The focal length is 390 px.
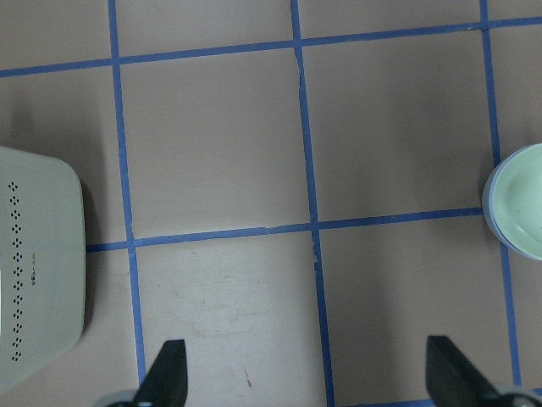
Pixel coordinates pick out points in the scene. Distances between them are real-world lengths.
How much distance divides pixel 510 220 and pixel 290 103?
0.309 m

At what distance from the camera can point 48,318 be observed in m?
0.421

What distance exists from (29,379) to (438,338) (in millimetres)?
564

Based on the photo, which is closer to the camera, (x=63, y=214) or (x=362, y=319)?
(x=63, y=214)

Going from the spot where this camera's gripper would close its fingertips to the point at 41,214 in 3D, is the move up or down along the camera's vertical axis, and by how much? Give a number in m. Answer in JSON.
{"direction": "up", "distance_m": 0.048}

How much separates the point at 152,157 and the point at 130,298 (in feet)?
0.614

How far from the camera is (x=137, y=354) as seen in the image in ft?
1.679

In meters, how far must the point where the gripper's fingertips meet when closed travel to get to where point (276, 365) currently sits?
0.378

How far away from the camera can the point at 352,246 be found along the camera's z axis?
508mm

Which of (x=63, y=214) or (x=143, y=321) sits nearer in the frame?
(x=63, y=214)

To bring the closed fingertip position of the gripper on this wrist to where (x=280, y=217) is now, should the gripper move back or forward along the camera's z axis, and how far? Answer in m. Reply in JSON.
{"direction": "forward", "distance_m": 0.350}

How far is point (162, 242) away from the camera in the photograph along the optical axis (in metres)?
0.513

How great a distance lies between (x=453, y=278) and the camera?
0.505m

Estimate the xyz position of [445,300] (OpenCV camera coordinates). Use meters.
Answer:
(0.222, 0.123, 0.505)

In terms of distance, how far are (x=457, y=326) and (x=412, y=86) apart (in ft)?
1.031

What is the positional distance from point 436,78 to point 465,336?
0.334m

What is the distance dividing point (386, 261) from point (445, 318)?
104mm

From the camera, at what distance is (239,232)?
511mm

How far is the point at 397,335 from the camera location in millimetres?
505

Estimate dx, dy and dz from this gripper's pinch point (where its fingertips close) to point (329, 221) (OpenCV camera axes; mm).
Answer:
(61, -36, 349)

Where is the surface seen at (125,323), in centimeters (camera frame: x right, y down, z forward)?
(-19.2, 15.4, 51.3)

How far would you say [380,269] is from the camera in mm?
507

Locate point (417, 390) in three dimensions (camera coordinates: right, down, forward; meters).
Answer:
(0.185, 0.238, 0.504)

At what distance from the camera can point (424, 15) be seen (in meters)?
0.510
